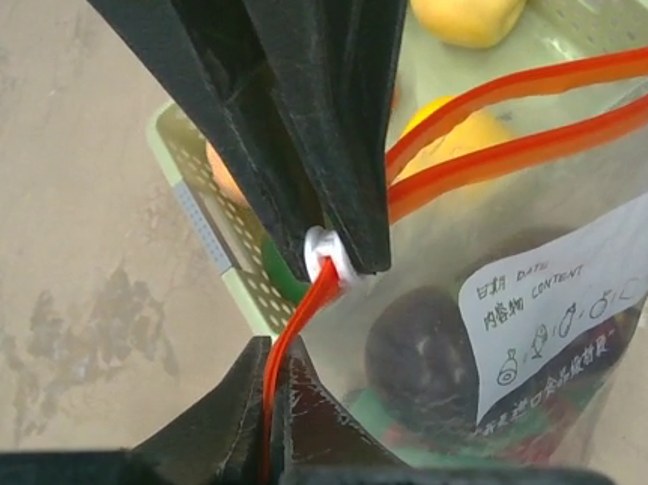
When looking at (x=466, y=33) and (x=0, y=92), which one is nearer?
(x=466, y=33)

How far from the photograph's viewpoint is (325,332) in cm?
14.6

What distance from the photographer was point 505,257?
187mm

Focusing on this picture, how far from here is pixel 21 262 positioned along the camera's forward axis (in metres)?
0.547

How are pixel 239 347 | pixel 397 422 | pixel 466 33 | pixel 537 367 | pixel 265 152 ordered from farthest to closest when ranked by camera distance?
pixel 239 347 → pixel 466 33 → pixel 537 367 → pixel 397 422 → pixel 265 152

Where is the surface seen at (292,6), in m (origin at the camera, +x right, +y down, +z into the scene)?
(-0.005, -0.039, 0.097)

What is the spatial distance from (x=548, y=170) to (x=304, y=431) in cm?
14.3

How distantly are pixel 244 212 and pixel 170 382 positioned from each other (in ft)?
0.480

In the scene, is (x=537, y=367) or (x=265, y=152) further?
(x=537, y=367)

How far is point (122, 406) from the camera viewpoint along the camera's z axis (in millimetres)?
460

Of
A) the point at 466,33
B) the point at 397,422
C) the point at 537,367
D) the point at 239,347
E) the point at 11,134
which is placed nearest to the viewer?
the point at 397,422

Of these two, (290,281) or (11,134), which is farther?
(11,134)

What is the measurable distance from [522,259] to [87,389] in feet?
1.326

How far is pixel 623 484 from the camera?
0.333m

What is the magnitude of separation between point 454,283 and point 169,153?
286mm

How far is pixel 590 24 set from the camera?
379 mm

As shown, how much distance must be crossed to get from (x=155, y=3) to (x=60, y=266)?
0.481m

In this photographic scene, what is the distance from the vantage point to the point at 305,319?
126mm

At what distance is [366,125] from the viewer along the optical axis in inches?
5.01

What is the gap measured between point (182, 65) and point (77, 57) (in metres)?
0.573

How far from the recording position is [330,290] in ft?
0.421

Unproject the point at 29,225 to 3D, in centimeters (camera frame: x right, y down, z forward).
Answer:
(-28.6, -1.6, 55.7)

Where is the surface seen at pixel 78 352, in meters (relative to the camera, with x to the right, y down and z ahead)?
(-0.210, 0.094, 0.491)
